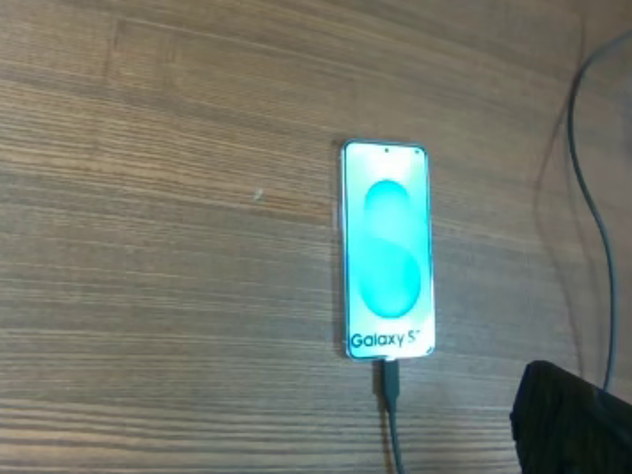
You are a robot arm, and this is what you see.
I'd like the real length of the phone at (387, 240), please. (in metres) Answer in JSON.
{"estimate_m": 0.145}
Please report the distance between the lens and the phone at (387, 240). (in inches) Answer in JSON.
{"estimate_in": 15.5}
